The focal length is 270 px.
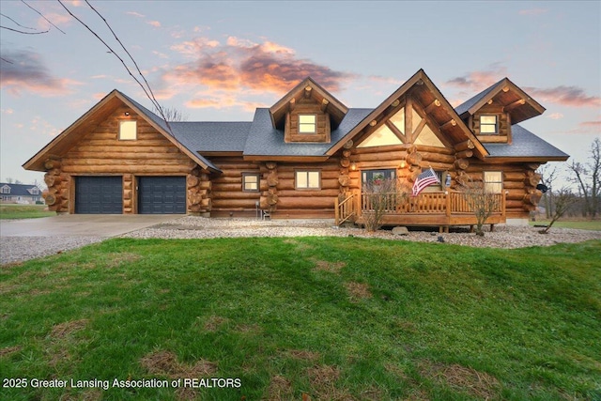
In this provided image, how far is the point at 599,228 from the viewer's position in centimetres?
1622

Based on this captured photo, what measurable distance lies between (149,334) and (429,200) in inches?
436

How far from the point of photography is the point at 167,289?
4.71 metres

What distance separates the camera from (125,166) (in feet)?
54.0

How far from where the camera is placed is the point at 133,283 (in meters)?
4.96

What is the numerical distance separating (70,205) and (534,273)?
21700 millimetres

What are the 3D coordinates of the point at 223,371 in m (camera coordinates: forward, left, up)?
(2.75, 0.77, -1.72)

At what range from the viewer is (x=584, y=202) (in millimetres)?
34219

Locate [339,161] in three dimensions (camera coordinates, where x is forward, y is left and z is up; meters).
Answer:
(15.59, -2.22, 2.25)

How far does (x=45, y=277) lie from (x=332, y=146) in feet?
38.7

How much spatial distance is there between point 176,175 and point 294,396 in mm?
16295

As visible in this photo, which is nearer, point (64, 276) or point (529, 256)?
point (64, 276)

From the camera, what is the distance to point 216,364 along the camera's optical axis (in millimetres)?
2836

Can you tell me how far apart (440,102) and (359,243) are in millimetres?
9684

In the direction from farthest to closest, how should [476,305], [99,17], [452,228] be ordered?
1. [452,228]
2. [476,305]
3. [99,17]

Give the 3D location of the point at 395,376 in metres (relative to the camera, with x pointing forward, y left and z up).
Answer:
(2.89, -1.01, -1.86)

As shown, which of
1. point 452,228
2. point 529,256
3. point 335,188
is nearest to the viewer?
point 529,256

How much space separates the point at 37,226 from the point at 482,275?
55.7 feet

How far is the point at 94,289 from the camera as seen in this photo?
4.62 meters

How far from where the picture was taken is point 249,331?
351 centimetres

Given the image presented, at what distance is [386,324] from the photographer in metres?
4.09

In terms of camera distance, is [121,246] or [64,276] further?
[121,246]
